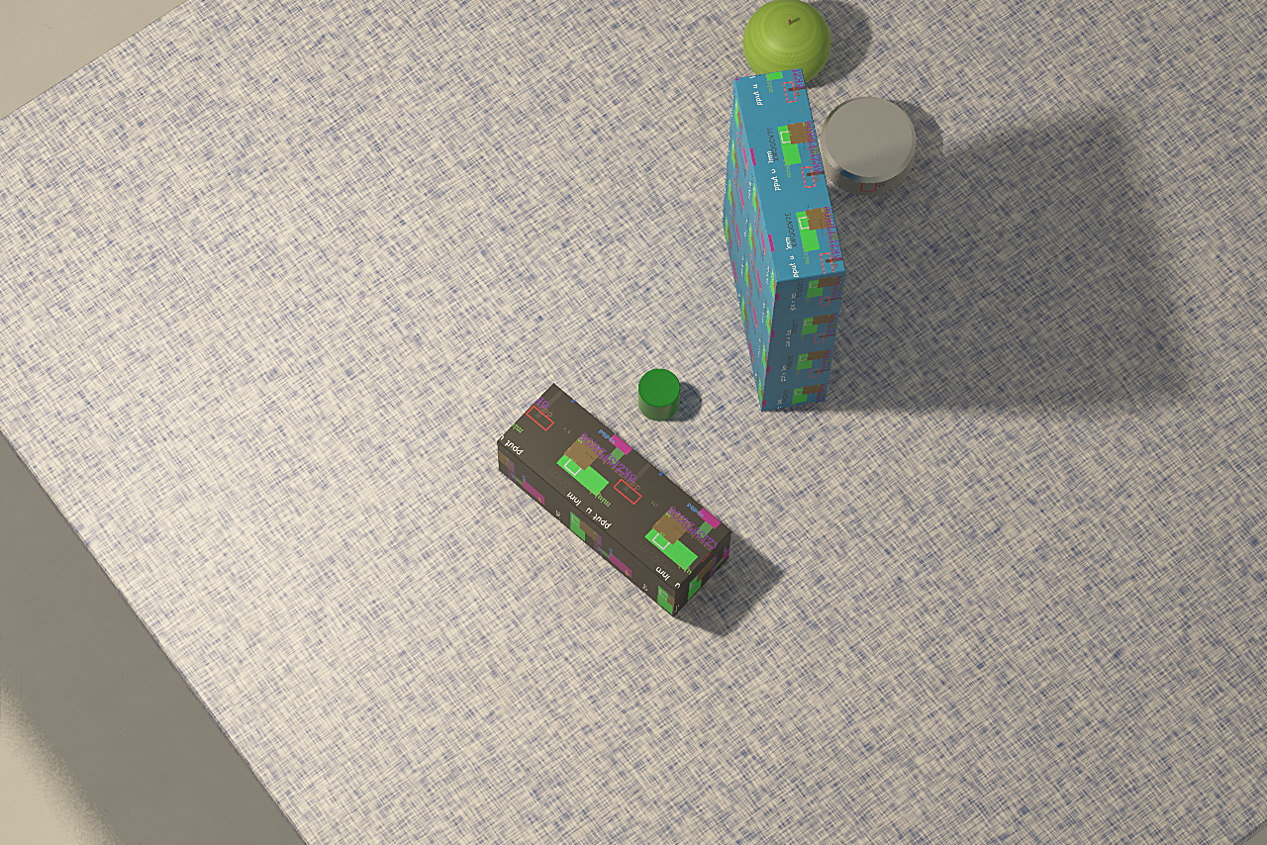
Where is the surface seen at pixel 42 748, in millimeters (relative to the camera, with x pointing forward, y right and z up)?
(3943, -602, -332)

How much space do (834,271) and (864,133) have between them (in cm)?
35.1

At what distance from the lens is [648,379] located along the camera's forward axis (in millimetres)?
3345

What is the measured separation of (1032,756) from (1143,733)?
9.7 centimetres

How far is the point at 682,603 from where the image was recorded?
329.2cm

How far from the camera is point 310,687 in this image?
327.5cm

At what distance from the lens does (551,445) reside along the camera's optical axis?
10.766ft

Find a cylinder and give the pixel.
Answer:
(658, 394)

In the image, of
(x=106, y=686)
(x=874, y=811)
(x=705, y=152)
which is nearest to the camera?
(x=874, y=811)

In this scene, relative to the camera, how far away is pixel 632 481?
3271 millimetres

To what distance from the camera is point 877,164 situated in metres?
3.421

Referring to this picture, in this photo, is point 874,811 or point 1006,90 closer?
point 874,811

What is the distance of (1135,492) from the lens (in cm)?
334.9

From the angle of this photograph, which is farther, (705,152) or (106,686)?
(106,686)

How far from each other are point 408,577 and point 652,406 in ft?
0.841

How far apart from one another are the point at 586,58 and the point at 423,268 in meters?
0.252

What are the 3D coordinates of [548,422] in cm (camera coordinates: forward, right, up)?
(328.9, -7.2, 0.0)

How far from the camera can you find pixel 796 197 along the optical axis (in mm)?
3134
